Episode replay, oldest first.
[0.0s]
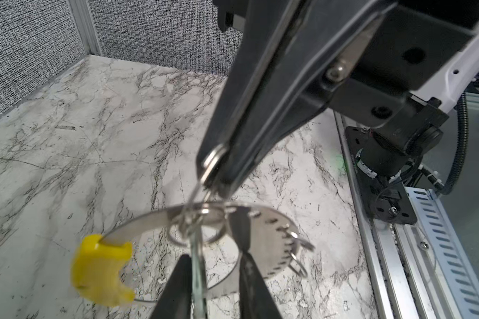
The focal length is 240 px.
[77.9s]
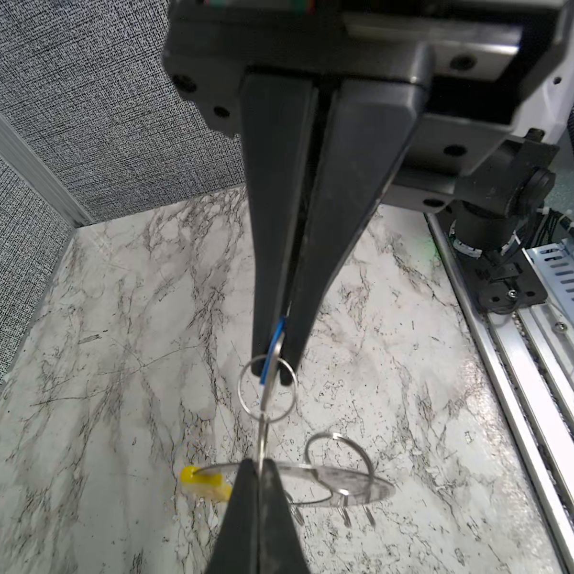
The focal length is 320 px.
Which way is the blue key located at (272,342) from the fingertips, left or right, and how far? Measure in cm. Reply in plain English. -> Measured left/right from the fingertips, the blue key located at (272,342) sits 0.7 cm right.
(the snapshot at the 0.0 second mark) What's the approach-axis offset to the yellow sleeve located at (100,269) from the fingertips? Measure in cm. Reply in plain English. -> Depth-wise, along the approach, the yellow sleeve located at (100,269) lies in front of the fingers by 0.6 cm.
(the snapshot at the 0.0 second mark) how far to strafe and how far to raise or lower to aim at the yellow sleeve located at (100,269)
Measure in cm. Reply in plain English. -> The end effector points straight at the yellow sleeve located at (100,269) after shifting 4.9 cm left and 0.9 cm down.
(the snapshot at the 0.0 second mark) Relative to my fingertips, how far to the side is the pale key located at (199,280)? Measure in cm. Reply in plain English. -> The left-right offset of the pale key located at (199,280) with respect to the end effector is 0.4 cm left.
